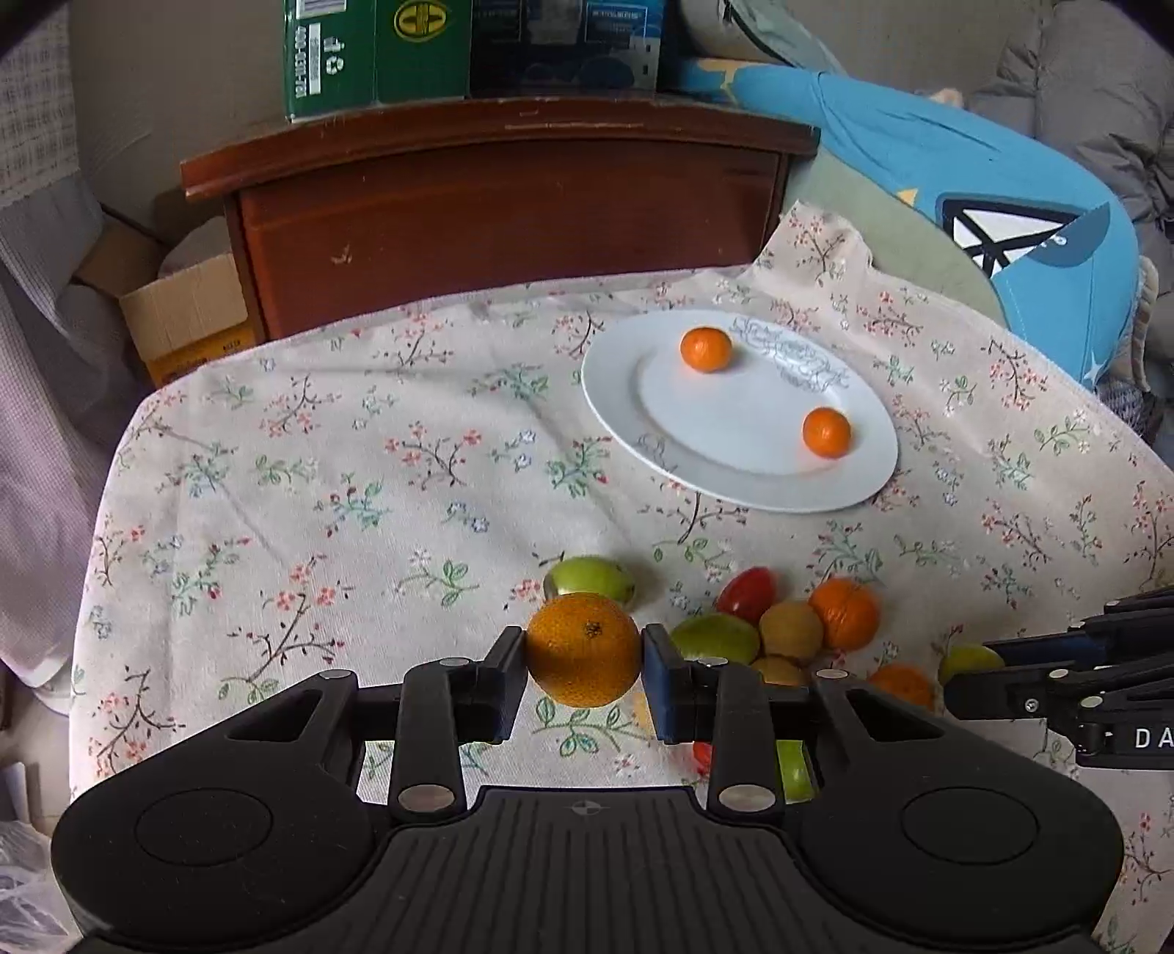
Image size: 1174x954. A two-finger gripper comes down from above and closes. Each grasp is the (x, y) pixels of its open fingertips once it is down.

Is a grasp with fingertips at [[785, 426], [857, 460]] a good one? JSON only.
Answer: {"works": true}

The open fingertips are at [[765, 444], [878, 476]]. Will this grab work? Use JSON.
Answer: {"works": false, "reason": "slips"}

